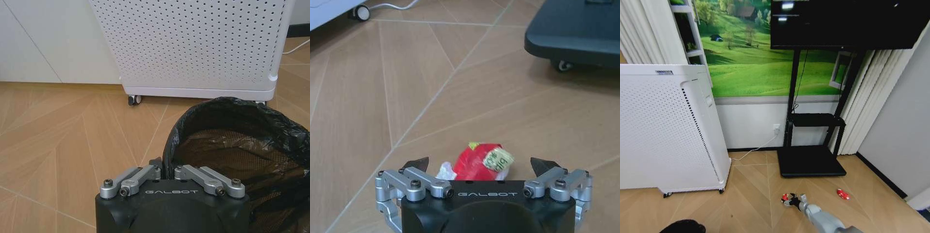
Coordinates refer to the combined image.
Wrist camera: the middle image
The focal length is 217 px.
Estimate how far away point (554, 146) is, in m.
0.273
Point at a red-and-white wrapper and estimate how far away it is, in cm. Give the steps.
Pixel: (478, 162)
Opposite edges: (456, 161), (513, 161)
Apparent size = 513 − 456 = 57 px
True size ≈ 6.0 cm
Distance from the camera = focal length × true size / apparent size = 217 × 6.0 / 57 = 22.8 cm
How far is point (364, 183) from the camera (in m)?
0.279
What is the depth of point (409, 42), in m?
0.554
